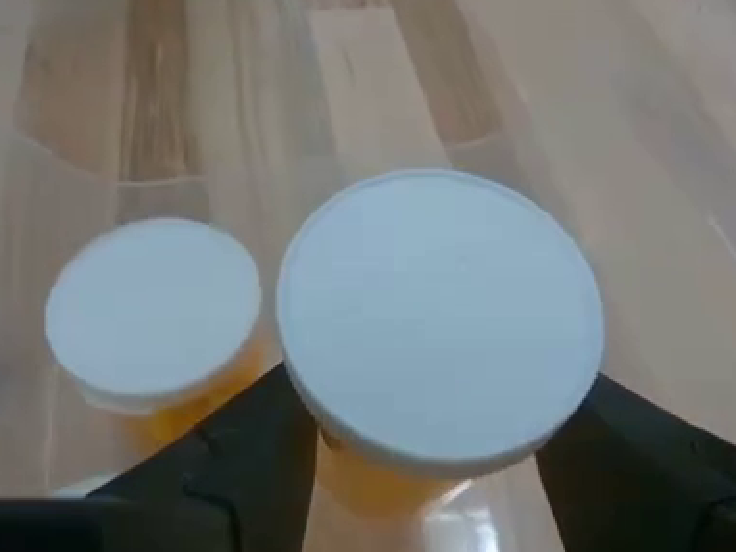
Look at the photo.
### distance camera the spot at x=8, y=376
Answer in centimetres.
approx. 19 centimetres

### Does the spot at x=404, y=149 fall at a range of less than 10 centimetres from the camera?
no

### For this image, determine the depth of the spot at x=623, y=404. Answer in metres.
approx. 0.08 metres

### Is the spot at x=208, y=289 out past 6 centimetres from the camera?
yes

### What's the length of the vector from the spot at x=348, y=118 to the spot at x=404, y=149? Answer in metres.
approx. 0.03 metres

